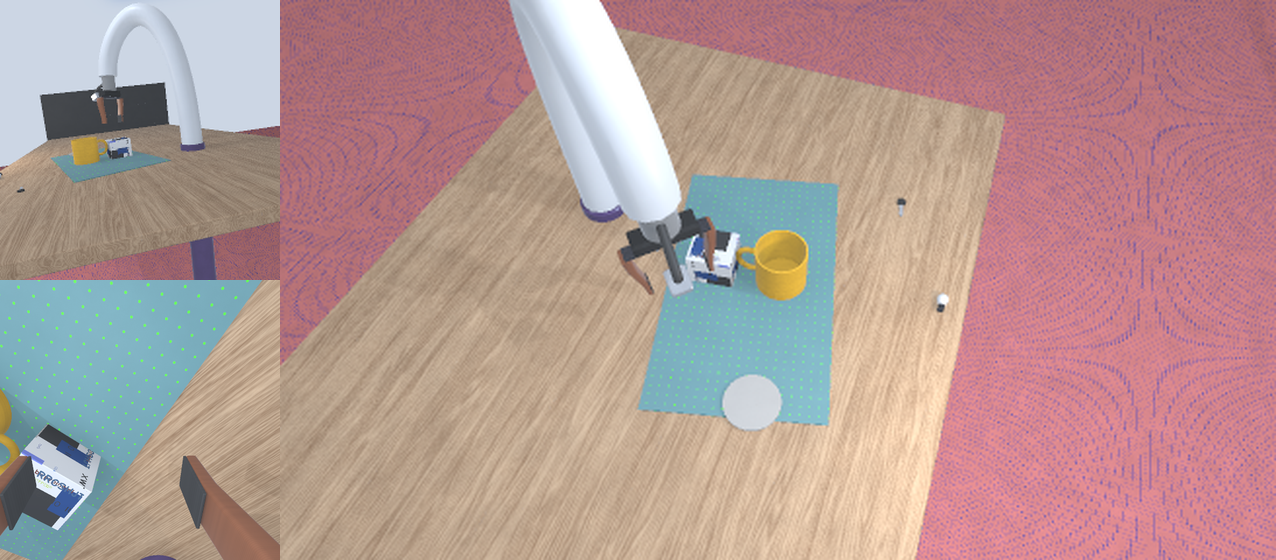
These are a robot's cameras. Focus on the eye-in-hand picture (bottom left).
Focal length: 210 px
Comparing pixel <195, 539> and the box @ <59, 476>, the smaller distance from the camera belongs to the box @ <59, 476>.
Pixel <32, 377> appears at a camera distance of 22.4 cm.
Going straight from the box @ <59, 476> to pixel <195, 539> covers 25.6 cm.
As far as I can tell, pixel <120, 514> is 31.5 cm from the camera.
Comparing how far pixel <21, 285> and pixel <186, 453> are from the camera, the farther is pixel <186, 453>.
